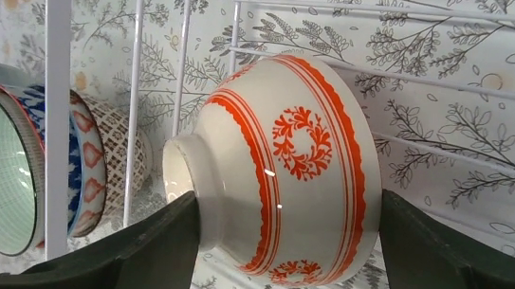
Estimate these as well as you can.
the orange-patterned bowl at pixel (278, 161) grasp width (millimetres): 76
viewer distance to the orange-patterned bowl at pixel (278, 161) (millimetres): 133
